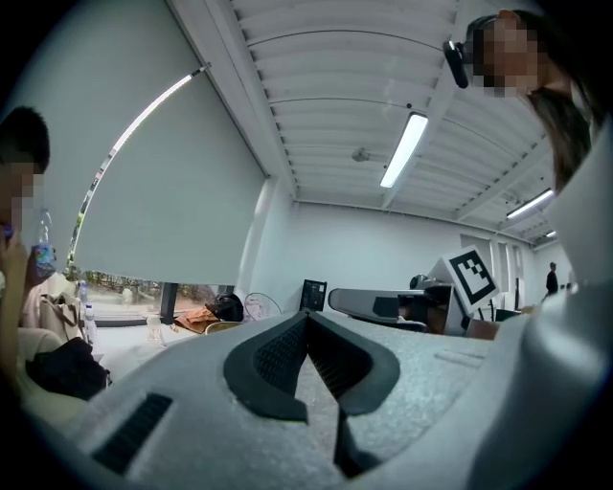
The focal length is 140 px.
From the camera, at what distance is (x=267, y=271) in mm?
2354

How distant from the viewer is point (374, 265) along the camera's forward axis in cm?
270.9

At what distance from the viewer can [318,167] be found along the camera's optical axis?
242.4cm

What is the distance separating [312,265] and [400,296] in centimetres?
276.0

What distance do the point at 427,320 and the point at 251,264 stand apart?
2.04 metres

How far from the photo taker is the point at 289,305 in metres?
2.67

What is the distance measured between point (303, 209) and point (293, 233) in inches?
24.95

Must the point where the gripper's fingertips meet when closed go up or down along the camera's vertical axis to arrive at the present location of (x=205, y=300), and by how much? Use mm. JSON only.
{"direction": "down", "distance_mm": 723}

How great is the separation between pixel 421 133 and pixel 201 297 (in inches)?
123.10

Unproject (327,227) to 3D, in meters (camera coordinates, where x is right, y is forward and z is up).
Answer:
(0.436, 3.057, 0.299)

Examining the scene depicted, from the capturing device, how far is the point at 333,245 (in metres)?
2.93

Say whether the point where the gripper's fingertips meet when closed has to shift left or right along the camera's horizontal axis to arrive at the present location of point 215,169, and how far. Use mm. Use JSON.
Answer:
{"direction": "left", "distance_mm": 937}

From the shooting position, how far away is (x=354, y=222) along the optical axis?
3.02 m

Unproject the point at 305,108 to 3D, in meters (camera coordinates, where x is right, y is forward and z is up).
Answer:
(-0.019, 1.398, 1.623)

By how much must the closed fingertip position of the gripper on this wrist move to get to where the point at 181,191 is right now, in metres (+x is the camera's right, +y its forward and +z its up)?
(-1.028, 0.818, 0.457)

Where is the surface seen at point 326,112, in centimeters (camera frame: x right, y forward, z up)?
(23.7, 140.8, 157.2)

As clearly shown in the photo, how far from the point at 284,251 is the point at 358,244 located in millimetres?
1535

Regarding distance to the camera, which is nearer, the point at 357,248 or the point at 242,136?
the point at 242,136

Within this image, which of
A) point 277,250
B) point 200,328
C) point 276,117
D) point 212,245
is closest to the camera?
point 200,328

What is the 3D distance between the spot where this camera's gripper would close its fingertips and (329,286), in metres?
2.75

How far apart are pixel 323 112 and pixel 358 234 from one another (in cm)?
227.2

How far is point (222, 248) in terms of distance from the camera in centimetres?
153.5

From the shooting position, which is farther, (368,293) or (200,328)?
(200,328)

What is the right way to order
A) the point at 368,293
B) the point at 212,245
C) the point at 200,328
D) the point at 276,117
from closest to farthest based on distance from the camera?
the point at 368,293
the point at 200,328
the point at 212,245
the point at 276,117

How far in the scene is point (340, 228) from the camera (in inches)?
118.73

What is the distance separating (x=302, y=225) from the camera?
10.279ft

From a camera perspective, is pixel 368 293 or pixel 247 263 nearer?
pixel 368 293
